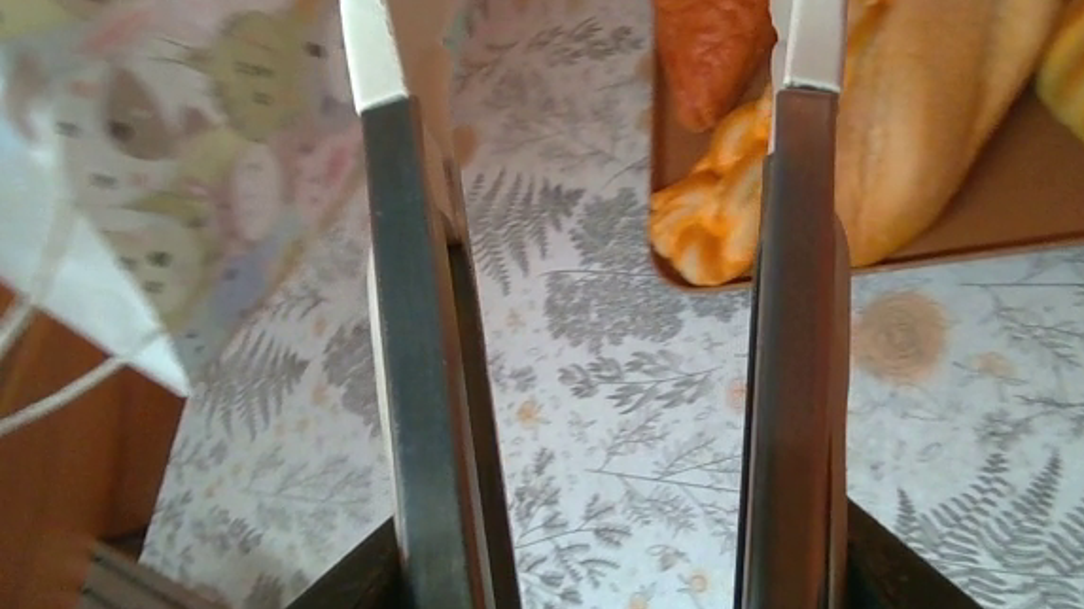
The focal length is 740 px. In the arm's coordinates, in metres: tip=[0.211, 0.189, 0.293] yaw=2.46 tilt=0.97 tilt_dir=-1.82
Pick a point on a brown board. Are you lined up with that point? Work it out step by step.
Brown board: at (1060, 210)
Spot straight below the gripper: (623, 529)
Error right in the picture ~ 0.066 m
Error up in the picture ~ 0.145 m
Picture right, in the arm's axes = (cos(yaw), sin(yaw)) = (cos(2.46), sin(2.46)) = (-0.777, 0.630)
Picture up, in the arm's axes = (-sin(yaw), cos(yaw)) = (-0.630, -0.777)
Move = error right * picture right + error up * picture up = 0.066 * (-0.777, 0.630) + 0.145 * (-0.630, -0.777) = (-0.143, -0.071) m
Target = tip + move = (0.211, 0.189) + (-0.143, -0.071) = (0.068, 0.118) m
Distance to move = sqrt((-0.143)**2 + (-0.071)**2) = 0.160 m
Lined up (within 0.02 m)? 0.160 >= 0.02, so no
